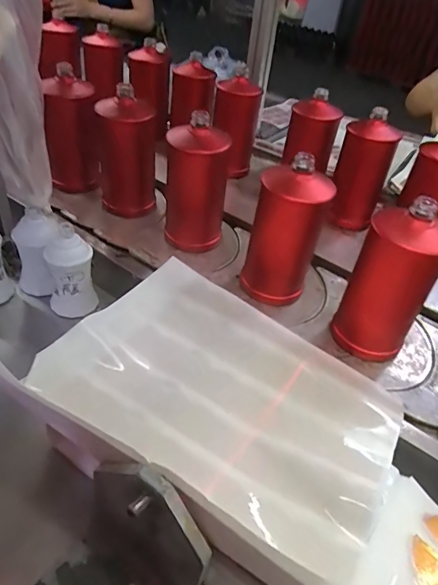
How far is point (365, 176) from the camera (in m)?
0.691
